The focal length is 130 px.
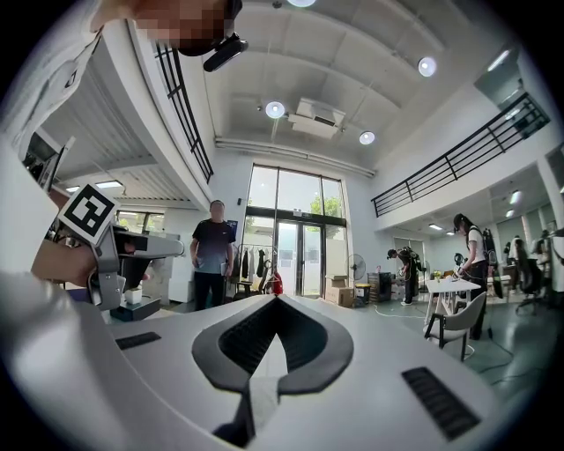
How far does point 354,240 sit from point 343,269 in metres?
0.972

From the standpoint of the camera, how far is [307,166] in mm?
4115

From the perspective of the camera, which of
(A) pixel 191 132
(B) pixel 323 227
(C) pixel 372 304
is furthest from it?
(B) pixel 323 227

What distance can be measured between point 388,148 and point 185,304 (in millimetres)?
7336

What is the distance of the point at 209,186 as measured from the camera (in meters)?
3.419

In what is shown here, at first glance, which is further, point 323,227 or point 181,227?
point 323,227

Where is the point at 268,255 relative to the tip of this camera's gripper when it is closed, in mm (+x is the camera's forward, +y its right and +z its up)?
(3333, -241, -596)

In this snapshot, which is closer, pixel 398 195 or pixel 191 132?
pixel 191 132

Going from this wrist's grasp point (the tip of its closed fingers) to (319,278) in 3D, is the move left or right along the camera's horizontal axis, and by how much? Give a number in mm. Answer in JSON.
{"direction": "right", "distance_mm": 1220}

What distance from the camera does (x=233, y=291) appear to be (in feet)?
9.743

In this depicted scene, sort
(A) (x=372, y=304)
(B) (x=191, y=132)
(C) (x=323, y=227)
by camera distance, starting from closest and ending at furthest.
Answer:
1. (B) (x=191, y=132)
2. (A) (x=372, y=304)
3. (C) (x=323, y=227)

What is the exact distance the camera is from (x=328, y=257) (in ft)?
12.587

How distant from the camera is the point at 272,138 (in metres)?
3.612

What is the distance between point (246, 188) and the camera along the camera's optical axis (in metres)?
3.598

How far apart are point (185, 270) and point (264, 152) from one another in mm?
3884

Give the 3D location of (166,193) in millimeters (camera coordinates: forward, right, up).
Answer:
(2702, -2797, 950)

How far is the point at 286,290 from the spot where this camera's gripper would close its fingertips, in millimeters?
3686

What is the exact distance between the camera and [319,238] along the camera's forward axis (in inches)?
155.63

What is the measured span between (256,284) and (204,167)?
317.1cm

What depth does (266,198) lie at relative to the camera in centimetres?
388.4

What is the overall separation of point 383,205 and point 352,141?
2568mm

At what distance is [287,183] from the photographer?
163.81 inches

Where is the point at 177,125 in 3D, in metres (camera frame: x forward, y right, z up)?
(1.321, -1.419, 1.498)

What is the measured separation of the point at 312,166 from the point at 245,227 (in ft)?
9.708

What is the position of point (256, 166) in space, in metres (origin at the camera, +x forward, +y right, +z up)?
(4.089, -0.715, 2.106)

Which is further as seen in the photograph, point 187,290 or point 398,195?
point 398,195

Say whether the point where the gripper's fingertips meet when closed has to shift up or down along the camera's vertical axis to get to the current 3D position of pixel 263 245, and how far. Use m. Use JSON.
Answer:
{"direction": "down", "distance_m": 0.324}
